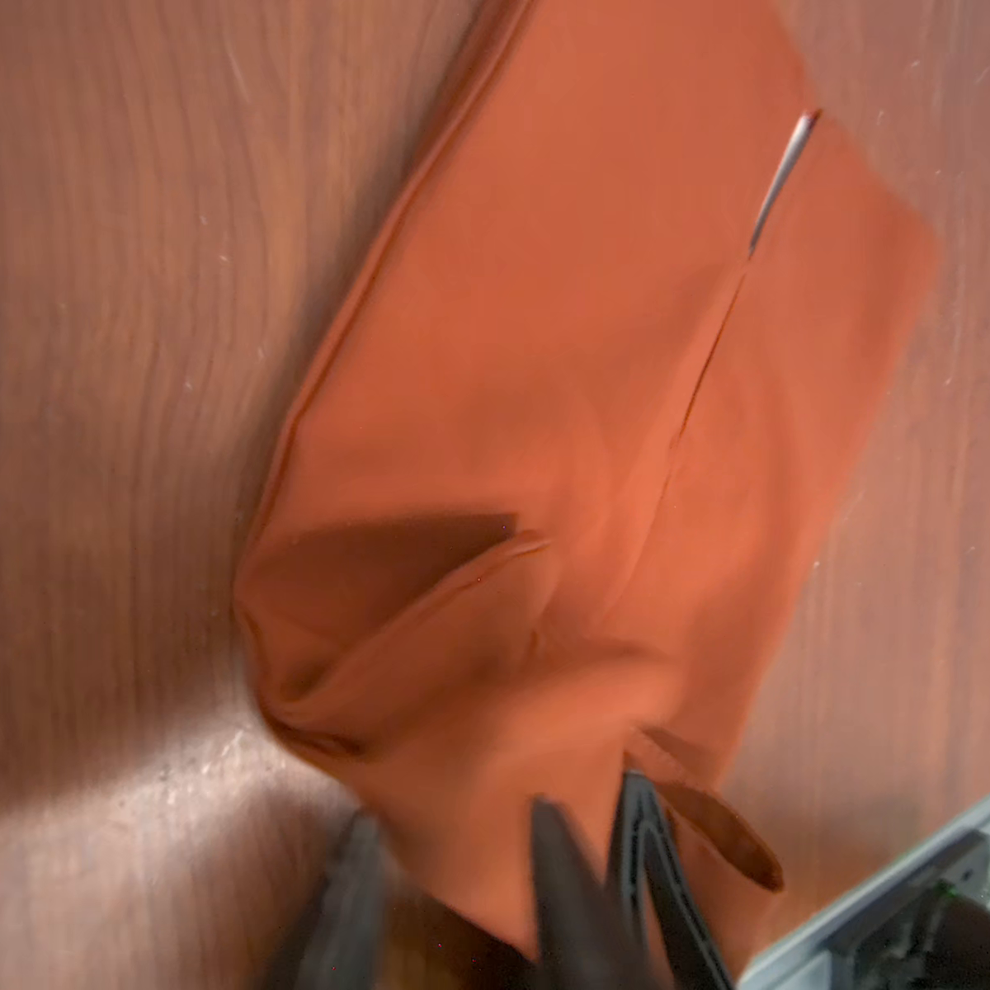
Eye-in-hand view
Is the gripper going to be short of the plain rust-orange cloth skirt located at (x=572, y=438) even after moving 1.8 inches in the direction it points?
yes
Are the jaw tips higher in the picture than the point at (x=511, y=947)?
yes
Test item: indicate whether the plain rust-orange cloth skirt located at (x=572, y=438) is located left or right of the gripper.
right
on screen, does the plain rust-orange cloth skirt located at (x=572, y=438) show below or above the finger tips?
above
